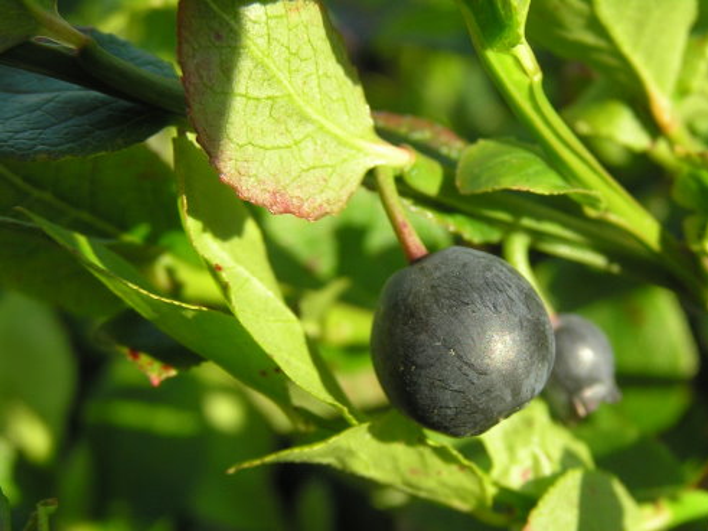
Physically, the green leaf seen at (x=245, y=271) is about 0.015 m in length.
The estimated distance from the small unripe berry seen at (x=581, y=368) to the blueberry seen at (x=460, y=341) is 0.016 m.
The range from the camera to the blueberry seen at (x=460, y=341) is 0.070 m.
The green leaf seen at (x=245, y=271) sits 0.074 m from the camera.
